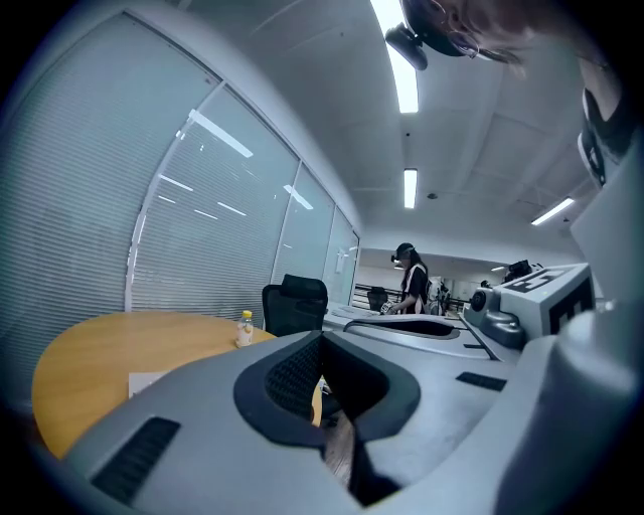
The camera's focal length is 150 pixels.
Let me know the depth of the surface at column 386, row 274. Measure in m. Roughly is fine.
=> roughly 4.8 meters
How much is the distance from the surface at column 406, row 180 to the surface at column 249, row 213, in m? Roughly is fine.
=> roughly 2.4 meters
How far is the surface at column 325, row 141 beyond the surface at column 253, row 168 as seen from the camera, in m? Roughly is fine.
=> roughly 1.0 meters
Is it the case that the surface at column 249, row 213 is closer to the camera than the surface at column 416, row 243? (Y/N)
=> Y
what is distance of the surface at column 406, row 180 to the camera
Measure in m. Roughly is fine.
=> roughly 2.2 meters
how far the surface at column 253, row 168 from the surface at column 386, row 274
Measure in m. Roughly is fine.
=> roughly 4.7 meters
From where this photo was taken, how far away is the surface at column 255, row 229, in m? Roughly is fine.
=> roughly 1.2 meters
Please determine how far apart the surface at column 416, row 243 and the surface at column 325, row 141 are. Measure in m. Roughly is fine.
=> roughly 3.3 meters
